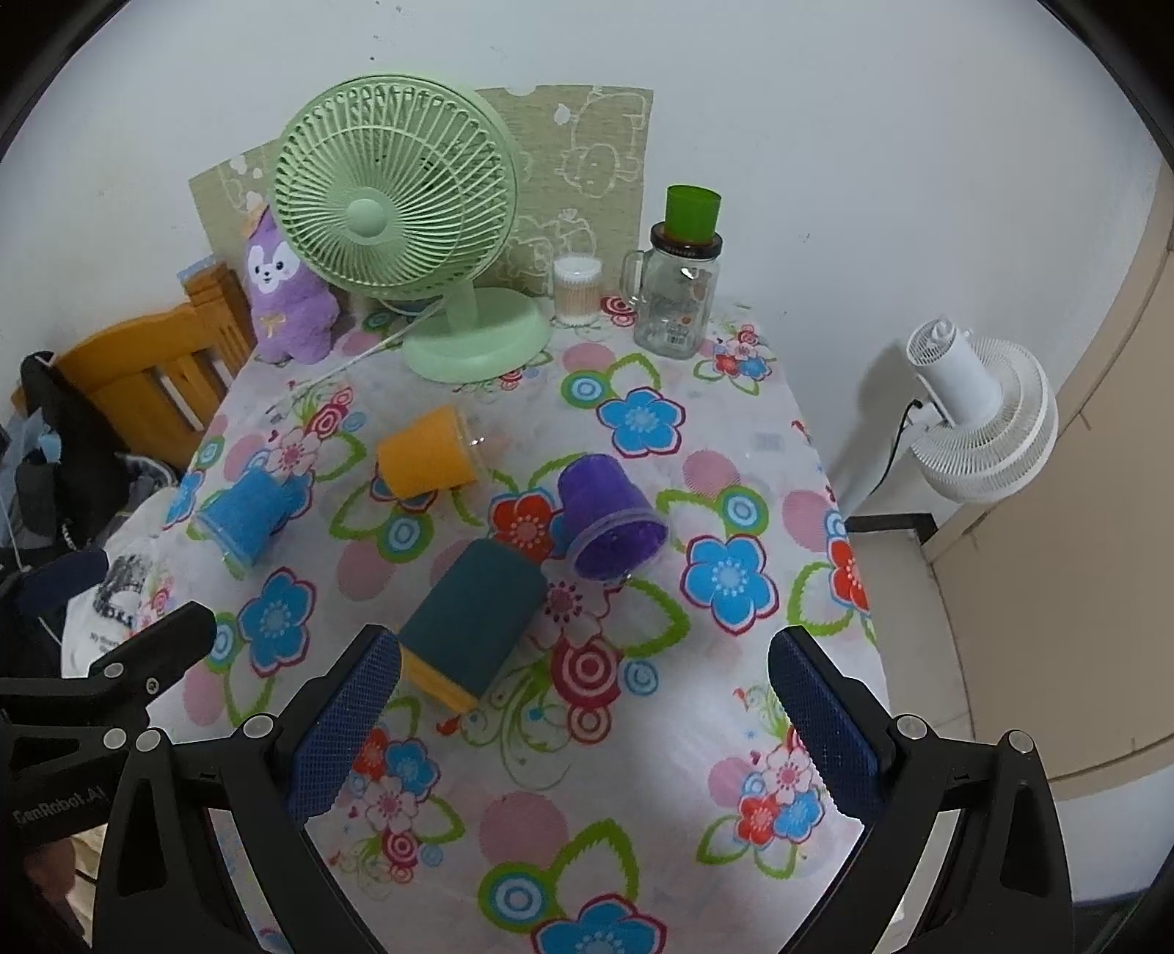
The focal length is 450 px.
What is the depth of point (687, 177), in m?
0.42
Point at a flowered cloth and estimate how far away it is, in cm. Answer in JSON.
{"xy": [633, 796], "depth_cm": 24.9}
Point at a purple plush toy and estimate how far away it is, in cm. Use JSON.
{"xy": [295, 310], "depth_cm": 42.7}
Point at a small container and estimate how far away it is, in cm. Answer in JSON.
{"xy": [593, 505], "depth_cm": 29.9}
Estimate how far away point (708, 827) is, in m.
0.23
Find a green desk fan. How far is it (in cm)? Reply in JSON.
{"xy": [393, 173], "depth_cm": 23.2}
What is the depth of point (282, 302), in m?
0.41
